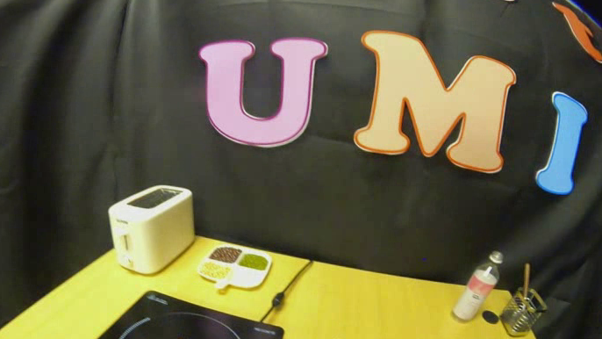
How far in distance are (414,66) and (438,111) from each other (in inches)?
4.40

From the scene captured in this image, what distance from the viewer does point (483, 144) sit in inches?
20.35

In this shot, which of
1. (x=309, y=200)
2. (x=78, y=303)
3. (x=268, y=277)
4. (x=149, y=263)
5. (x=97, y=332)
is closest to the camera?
(x=97, y=332)

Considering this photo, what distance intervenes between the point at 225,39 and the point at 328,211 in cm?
52.2

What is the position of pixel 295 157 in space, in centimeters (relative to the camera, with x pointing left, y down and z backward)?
(1.2, -3.0, -62.5)

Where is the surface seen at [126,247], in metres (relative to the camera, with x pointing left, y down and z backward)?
(0.369, 0.173, -0.489)

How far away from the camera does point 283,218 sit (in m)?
0.66

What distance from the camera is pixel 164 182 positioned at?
27.64 inches

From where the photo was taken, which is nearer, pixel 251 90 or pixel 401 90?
pixel 401 90

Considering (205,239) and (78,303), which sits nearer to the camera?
(78,303)

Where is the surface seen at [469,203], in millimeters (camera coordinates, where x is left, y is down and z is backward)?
(-392, 64, -565)

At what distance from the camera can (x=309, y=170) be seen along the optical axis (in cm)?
62.6

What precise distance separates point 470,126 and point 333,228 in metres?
0.42

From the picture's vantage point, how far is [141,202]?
570 millimetres

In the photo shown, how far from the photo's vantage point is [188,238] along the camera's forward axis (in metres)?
0.64

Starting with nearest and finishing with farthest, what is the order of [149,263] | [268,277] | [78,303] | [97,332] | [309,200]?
[97,332] < [78,303] < [149,263] < [268,277] < [309,200]

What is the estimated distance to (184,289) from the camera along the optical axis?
0.49 metres

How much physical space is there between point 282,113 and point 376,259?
447 millimetres

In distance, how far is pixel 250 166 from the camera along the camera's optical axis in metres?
0.65

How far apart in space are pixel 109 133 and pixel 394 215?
80.0cm

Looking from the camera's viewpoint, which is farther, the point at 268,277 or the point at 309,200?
the point at 309,200

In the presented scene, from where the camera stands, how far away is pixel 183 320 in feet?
1.12

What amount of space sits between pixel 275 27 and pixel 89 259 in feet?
2.94
